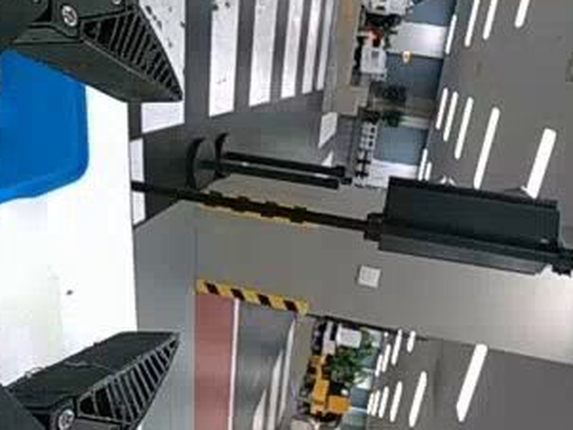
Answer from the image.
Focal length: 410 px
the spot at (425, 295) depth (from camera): 250 centimeters.
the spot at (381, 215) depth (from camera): 170 centimeters.
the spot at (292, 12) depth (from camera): 395 centimeters.
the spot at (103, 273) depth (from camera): 64 centimeters.
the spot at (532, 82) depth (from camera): 456 centimeters.
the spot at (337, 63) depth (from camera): 673 centimeters.
